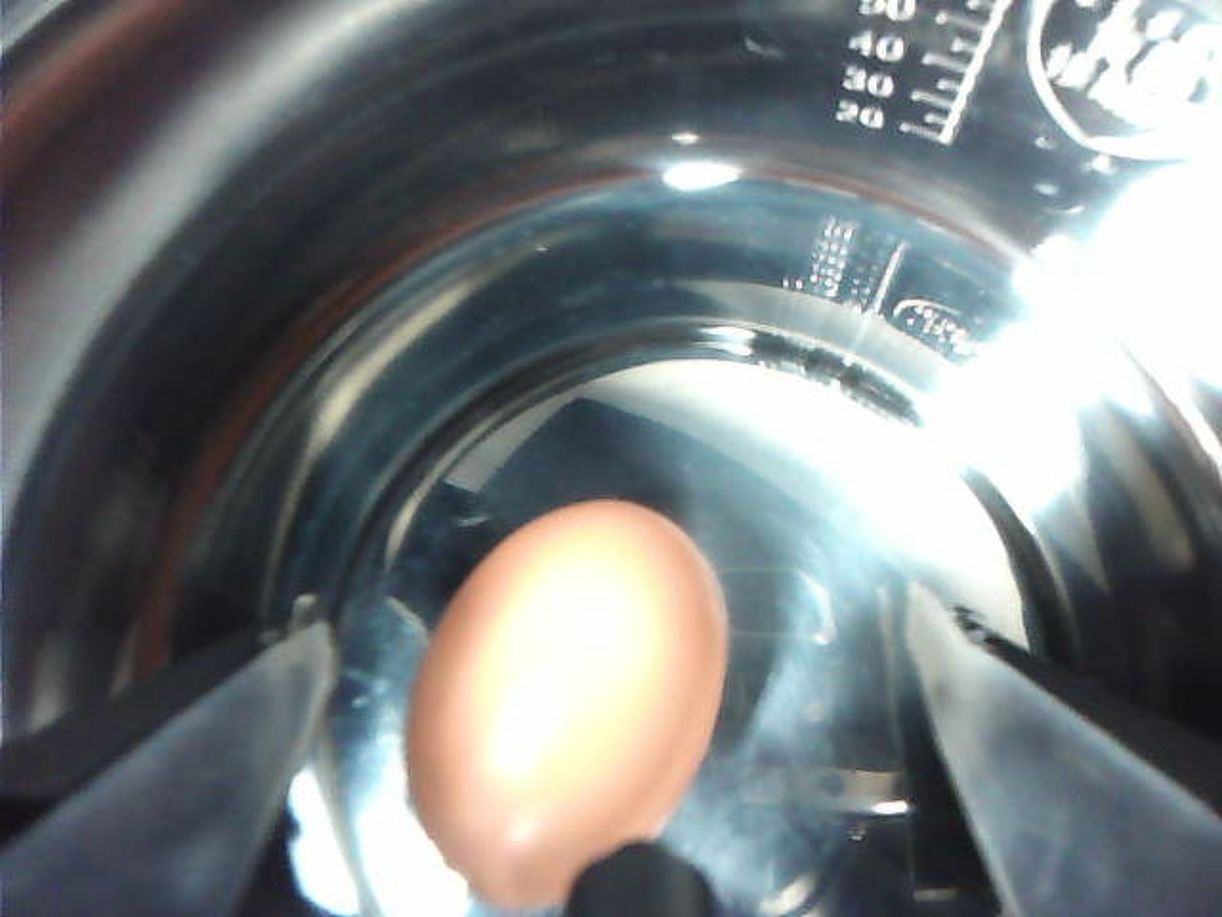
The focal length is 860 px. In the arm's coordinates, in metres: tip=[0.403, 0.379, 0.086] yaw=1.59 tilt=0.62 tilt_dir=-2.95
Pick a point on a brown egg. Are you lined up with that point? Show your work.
Brown egg: pixel (568, 698)
Where the gripper would land, going straight down: (625, 622)
Error right in the picture ≈ -0.004 m
Error up in the picture ≈ -0.010 m
Picture right, in the arm's axes = (cos(yaw), sin(yaw)) = (cos(1.59), sin(1.59)) = (-0.019, 1.000)
Picture up, in the arm's axes = (-sin(yaw), cos(yaw)) = (-1.000, -0.019)
Move = error right × picture right + error up × picture up = -0.004 × (-0.019, 1.000) + (-0.010) × (-1.000, -0.019) = (0.010, -0.004) m
New position = tip + move = (0.403, 0.379) + (0.010, -0.004) = (0.413, 0.375) m
Distance to move = √(0.010² + (-0.004)²) = 0.011 m
Lined up (within 0.02 m)? 0.011 < 0.02, so yes
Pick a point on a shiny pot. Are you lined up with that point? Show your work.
Shiny pot: pixel (573, 249)
Where the gripper would land, going straight down: (625, 622)
Error right in the picture ≈ -0.009 m
Error up in the picture ≈ 0.060 m
Picture right, in the arm's axes = (cos(yaw), sin(yaw)) = (cos(1.59), sin(1.59)) = (-0.019, 1.000)
Picture up, in the arm's axes = (-sin(yaw), cos(yaw)) = (-1.000, -0.019)
Move = error right × picture right + error up × picture up = -0.009 × (-0.019, 1.000) + 0.060 × (-1.000, -0.019) = (-0.060, -0.010) m
New position = tip + move = (0.403, 0.379) + (-0.060, -0.010) = (0.343, 0.369) m
Distance to move = √((-0.060)² + (-0.010)²) = 0.061 m
Lined up (within 0.02 m)? 0.061 ≥ 0.02, so no
